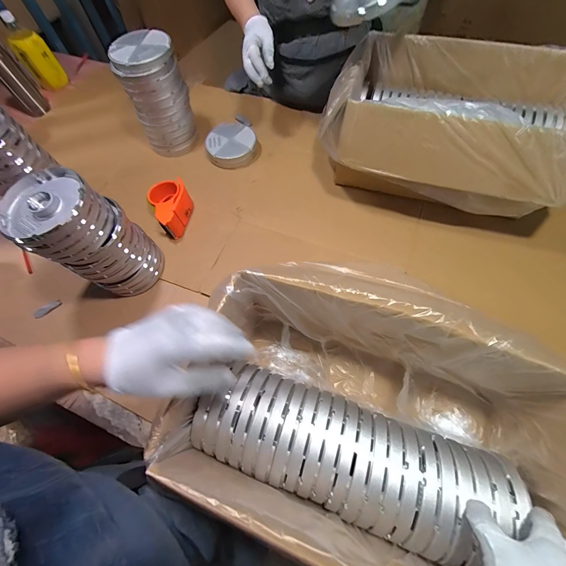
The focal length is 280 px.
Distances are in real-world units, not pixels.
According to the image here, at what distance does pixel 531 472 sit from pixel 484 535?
0.429 ft

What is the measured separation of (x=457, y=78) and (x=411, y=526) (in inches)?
32.98

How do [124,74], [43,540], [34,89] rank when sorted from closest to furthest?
[43,540], [124,74], [34,89]

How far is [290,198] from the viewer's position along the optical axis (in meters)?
0.682

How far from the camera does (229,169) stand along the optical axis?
2.406ft

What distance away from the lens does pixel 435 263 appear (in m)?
0.612

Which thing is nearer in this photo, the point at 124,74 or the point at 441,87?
the point at 124,74

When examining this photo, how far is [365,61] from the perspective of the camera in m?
0.627

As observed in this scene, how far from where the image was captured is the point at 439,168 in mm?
529

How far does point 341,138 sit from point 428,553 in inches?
25.30

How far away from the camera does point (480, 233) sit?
2.060 feet

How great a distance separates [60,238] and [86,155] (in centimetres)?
58.7

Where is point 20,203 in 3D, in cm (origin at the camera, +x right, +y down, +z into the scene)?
(-41.5, -12.5, 44.1)

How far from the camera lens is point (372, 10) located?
478 millimetres

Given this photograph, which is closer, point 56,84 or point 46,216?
point 46,216

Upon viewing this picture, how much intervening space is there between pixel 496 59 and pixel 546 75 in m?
0.105

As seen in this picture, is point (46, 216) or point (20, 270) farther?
point (20, 270)

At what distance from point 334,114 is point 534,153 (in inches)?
13.79

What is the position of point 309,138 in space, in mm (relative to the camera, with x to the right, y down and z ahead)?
(72, -395, 765)

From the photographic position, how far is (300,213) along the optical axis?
0.665 m

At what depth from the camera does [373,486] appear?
33.9 cm

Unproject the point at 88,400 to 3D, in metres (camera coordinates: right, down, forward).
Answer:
(-0.366, 0.220, 0.524)

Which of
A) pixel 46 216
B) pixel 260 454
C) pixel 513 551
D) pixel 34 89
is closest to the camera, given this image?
pixel 513 551
